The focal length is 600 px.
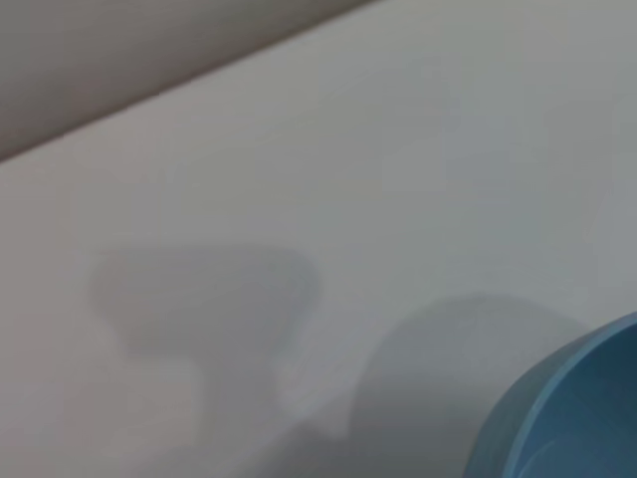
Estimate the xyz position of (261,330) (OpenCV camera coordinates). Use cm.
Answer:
(-2.4, 4.1, 28.1)

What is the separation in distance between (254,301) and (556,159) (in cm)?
18.7

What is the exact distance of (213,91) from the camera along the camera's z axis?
1.120ft

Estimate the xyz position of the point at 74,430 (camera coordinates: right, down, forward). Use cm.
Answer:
(-9.9, 7.9, 25.6)

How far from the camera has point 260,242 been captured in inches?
11.88

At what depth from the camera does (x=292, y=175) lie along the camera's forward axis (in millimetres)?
321

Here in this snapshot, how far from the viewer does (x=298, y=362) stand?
27.6 centimetres

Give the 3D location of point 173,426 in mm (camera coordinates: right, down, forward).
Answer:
(-59, 79, 260)

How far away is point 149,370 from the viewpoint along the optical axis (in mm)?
269

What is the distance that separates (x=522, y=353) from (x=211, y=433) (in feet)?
0.484

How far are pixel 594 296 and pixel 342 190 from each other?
0.136 m

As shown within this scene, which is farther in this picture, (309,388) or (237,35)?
(237,35)

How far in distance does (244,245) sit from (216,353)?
0.056m

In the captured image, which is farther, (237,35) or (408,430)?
(237,35)

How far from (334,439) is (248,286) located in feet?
0.265

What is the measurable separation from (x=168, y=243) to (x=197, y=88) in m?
0.098

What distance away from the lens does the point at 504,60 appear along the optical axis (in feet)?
1.218

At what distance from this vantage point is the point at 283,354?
0.910ft

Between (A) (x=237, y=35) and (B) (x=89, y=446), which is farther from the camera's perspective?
(A) (x=237, y=35)

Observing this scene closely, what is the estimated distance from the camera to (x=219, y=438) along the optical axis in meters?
0.259

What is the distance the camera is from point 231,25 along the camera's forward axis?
14.47 inches
